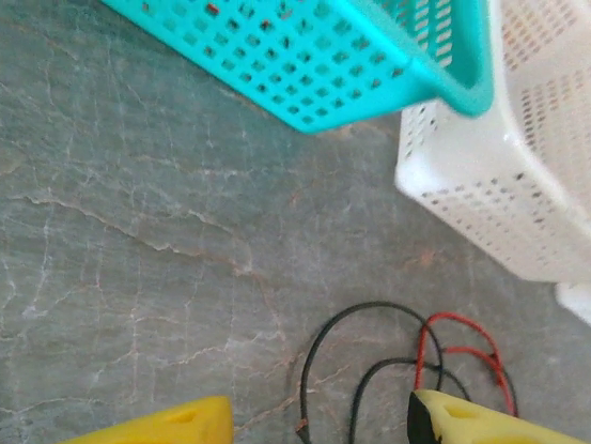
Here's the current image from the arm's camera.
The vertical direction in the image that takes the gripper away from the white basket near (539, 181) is down.
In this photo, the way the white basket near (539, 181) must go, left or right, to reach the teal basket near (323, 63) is left.
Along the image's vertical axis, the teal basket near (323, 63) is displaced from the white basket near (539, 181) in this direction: up.
